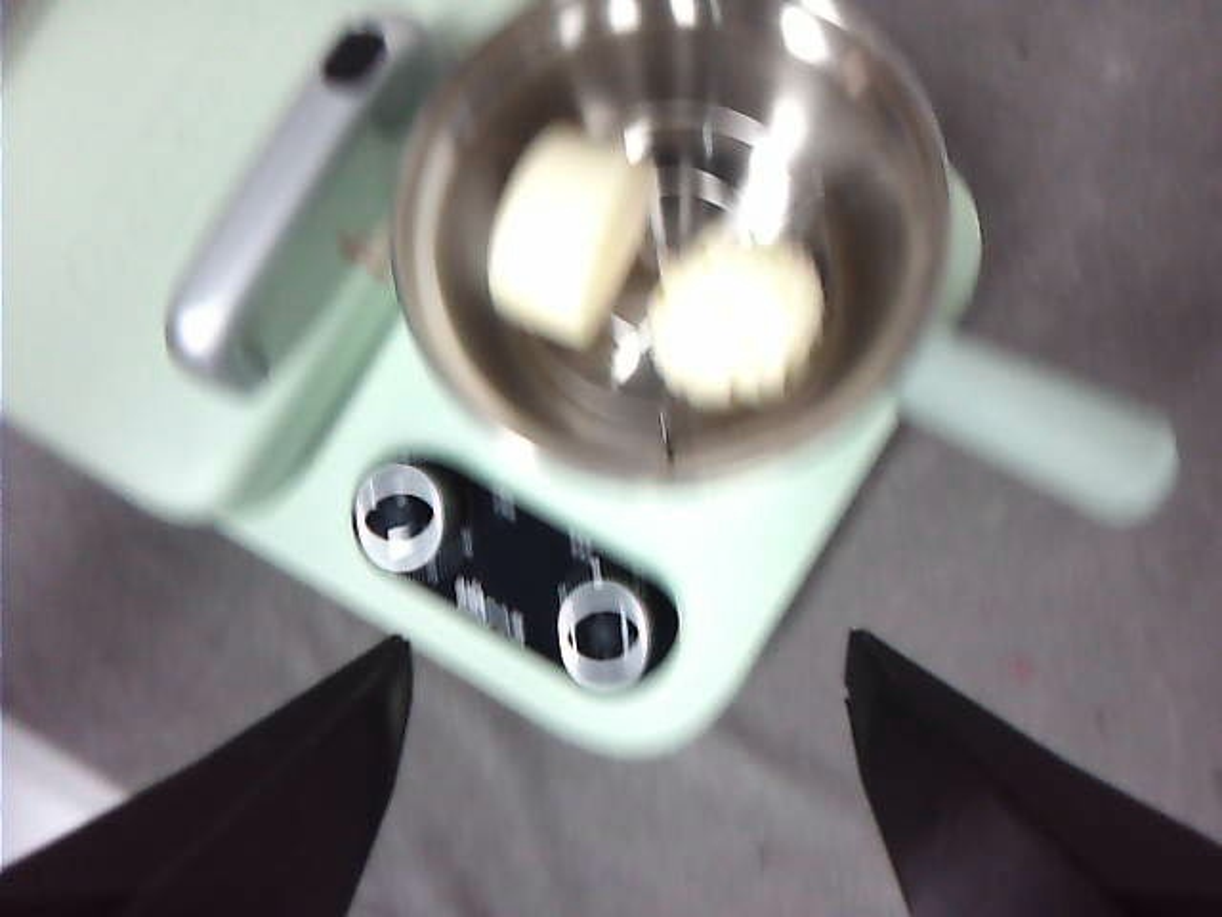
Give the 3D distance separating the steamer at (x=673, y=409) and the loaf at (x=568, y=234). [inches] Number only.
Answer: 2.4
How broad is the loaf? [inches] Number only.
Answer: 1.8
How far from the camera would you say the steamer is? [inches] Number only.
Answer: 10.4
